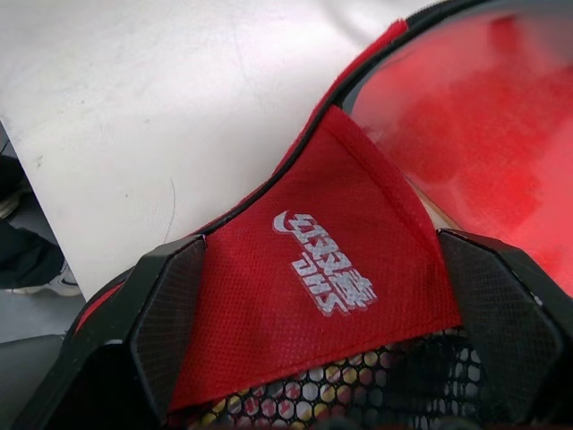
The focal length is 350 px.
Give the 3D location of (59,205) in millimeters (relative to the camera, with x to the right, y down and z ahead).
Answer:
(-85, -3, 133)

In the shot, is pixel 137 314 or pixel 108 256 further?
pixel 108 256

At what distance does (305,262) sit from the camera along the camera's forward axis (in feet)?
0.32

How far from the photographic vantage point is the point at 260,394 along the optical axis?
0.08m

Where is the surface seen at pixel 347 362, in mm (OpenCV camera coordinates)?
(16, 37, 88)

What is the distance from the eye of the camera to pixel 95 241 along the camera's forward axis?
0.415 feet

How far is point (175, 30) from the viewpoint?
17.4cm

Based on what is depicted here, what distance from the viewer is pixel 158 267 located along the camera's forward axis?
0.07 metres

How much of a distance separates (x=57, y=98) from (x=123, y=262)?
3.50 inches

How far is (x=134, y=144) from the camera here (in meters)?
0.14

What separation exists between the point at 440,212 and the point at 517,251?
0.182ft

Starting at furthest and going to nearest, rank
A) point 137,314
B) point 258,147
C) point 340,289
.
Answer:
point 258,147 > point 340,289 > point 137,314

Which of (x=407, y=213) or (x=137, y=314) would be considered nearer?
(x=137, y=314)

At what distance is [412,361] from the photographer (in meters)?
0.09

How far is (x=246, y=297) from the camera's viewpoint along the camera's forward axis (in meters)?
0.09

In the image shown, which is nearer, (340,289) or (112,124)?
(340,289)

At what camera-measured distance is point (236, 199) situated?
0.424 feet

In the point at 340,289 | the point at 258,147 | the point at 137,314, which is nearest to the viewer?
the point at 137,314

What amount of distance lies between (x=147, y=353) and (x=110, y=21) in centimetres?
18.2

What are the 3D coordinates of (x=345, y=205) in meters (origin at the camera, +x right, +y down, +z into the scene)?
(0.019, -0.003, 0.109)

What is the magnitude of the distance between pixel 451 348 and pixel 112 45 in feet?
0.63

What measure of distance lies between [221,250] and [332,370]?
4.4cm

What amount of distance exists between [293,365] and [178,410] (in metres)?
0.03
